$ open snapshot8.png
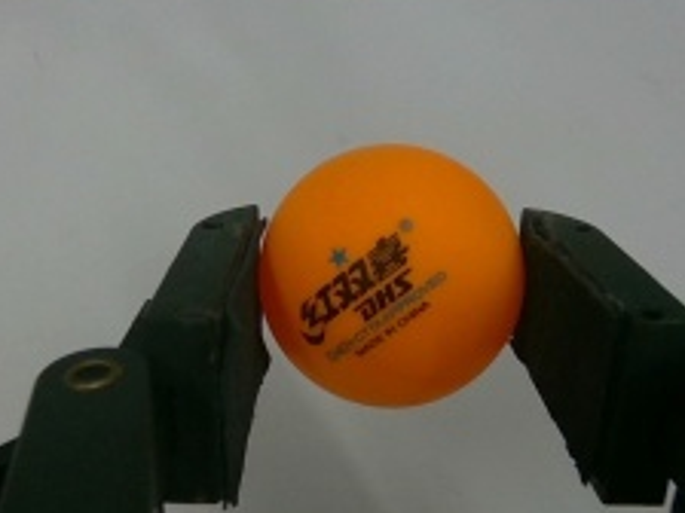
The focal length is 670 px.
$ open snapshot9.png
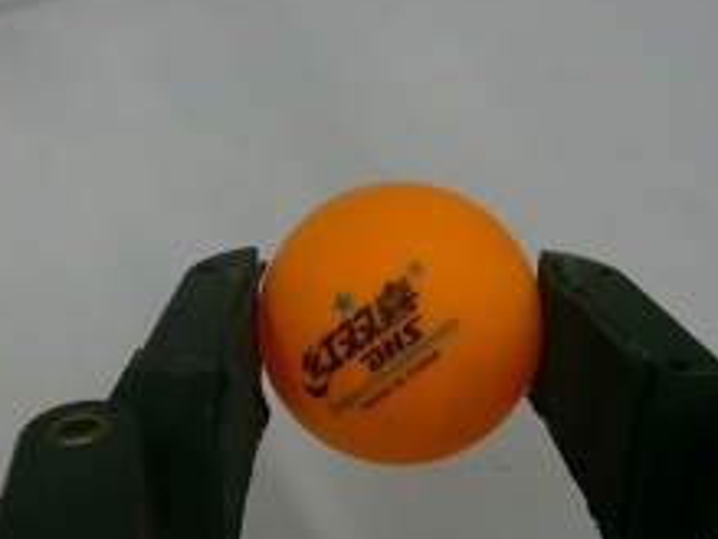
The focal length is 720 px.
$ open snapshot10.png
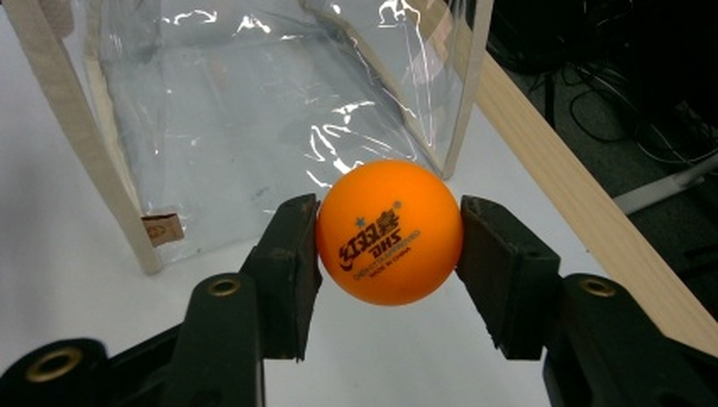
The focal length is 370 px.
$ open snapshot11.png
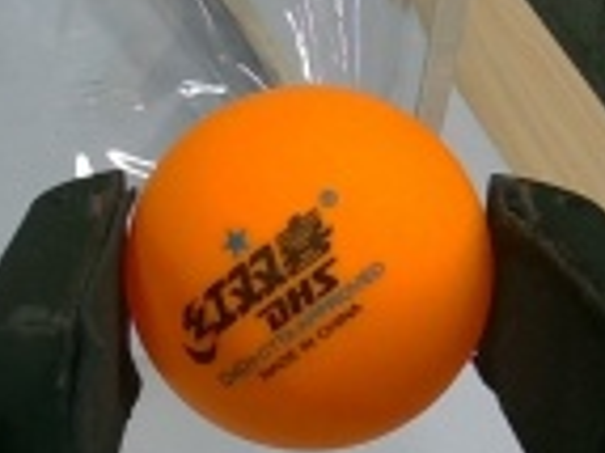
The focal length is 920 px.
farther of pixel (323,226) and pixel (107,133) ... pixel (107,133)
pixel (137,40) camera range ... 38.1 centimeters
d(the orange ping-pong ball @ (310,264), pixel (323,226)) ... 0.4 centimeters
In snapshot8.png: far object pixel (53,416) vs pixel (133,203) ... pixel (133,203)
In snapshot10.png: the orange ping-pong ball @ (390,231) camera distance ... 8.2 centimeters
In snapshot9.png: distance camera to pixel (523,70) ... 23.4 centimeters
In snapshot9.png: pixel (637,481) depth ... 7.4 centimeters
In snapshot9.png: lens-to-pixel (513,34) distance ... 24.0 centimeters
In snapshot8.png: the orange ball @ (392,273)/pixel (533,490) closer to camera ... the orange ball @ (392,273)
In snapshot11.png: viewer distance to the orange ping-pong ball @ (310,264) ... 8.3 centimeters
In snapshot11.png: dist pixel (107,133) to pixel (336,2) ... 13.2 centimeters
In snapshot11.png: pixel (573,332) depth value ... 8.0 centimeters
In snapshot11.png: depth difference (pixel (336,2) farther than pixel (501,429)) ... 7.6 centimeters
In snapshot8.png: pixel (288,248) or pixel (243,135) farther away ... pixel (243,135)
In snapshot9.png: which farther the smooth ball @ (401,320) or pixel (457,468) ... pixel (457,468)
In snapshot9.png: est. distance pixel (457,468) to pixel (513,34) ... 14.5 centimeters
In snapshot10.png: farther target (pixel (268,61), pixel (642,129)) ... pixel (642,129)
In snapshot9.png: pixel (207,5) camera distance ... 22.3 centimeters
